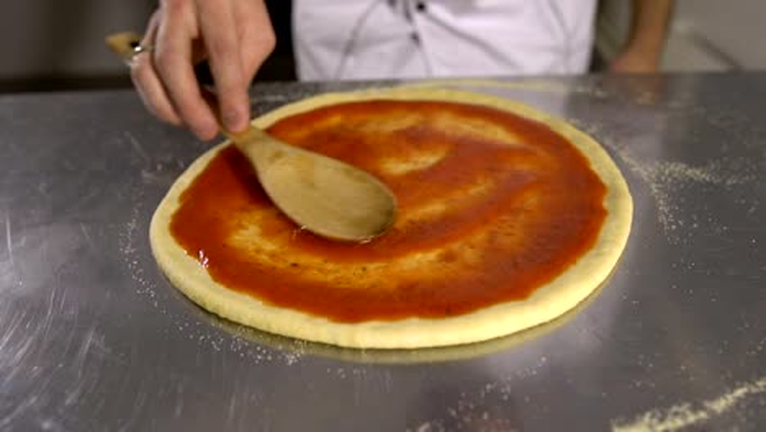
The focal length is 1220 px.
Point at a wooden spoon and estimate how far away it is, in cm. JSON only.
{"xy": [306, 180], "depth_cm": 86.8}
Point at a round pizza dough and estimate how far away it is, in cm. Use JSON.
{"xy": [410, 326], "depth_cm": 75.6}
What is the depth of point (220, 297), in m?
0.786
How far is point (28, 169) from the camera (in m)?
0.947
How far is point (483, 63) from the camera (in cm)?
113.7
